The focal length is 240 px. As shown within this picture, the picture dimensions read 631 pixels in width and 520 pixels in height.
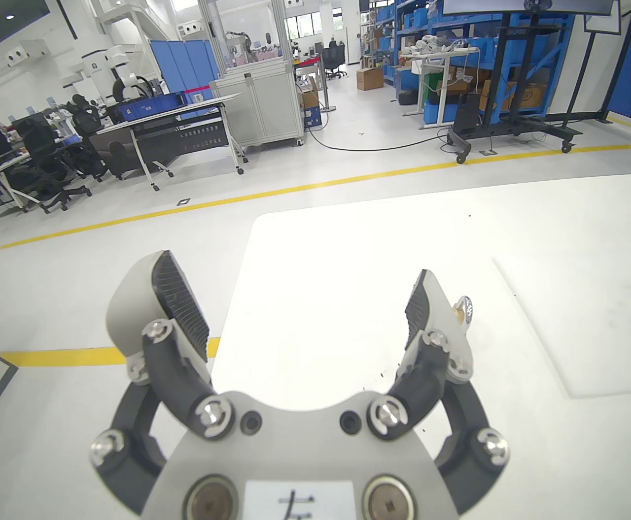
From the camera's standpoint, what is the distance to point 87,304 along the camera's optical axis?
1529 millimetres

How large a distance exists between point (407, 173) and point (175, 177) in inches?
107.46

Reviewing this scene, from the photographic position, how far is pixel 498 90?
6.796 feet

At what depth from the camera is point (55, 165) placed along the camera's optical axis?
2.905m

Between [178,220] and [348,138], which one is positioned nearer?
[178,220]

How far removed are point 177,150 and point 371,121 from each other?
2.606 meters

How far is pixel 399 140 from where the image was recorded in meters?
2.644

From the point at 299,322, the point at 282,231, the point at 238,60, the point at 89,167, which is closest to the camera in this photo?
the point at 299,322

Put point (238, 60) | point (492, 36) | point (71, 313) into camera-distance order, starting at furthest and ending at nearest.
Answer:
point (238, 60) > point (492, 36) > point (71, 313)

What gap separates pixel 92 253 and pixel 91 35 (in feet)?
16.168

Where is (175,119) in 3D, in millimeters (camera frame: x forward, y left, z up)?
(2554, 1470, 1575)

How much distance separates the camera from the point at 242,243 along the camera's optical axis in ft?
5.640

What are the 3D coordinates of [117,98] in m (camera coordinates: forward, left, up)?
(2.804, 2.410, 2.063)

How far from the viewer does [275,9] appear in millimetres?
2172

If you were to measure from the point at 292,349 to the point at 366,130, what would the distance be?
3412 millimetres

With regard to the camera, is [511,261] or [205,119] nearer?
[511,261]

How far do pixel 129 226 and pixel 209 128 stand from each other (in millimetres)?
1364

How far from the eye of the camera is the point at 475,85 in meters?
2.306

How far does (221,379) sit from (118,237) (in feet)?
8.112

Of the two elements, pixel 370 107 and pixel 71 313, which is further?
pixel 370 107

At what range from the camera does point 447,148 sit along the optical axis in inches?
91.07

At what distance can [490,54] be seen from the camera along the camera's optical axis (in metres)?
2.029

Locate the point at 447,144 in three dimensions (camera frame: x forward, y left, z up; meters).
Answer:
(2.375, -1.459, 1.201)
